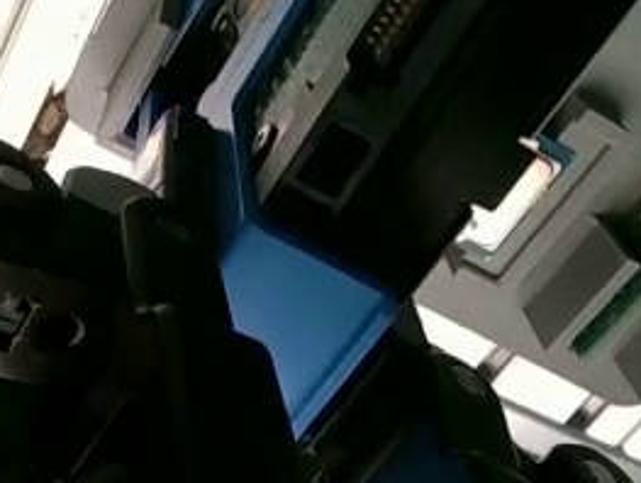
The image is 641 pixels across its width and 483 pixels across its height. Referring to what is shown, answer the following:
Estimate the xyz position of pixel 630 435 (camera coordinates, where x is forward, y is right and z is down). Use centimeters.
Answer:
(34.0, 10.3, 6.6)

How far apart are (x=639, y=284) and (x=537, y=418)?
76 millimetres

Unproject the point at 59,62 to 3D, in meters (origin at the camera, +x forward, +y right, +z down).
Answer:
(0.259, -0.071, -0.049)

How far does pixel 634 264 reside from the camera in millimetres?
270

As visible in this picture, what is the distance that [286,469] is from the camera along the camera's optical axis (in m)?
0.08

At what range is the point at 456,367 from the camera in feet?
0.44

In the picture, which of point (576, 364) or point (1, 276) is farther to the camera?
point (576, 364)

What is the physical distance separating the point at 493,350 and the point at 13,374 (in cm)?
23.2

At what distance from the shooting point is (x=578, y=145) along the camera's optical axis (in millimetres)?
266

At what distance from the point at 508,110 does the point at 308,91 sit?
0.03m

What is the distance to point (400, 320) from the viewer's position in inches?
5.44

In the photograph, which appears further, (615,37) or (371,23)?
(615,37)

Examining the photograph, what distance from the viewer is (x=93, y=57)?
0.25 metres

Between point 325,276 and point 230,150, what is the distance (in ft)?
0.10

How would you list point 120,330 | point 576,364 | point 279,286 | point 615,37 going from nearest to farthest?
point 120,330 → point 279,286 → point 615,37 → point 576,364

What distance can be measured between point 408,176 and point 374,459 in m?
0.04

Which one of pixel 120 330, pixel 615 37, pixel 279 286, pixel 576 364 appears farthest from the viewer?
pixel 576 364

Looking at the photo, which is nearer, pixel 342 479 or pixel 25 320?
pixel 25 320

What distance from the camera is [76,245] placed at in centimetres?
11.2

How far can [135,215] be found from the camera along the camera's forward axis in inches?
4.54

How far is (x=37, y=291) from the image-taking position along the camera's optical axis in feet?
0.34

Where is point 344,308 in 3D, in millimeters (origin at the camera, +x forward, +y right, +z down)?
(122, 3, 8)

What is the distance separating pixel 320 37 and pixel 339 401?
50 millimetres
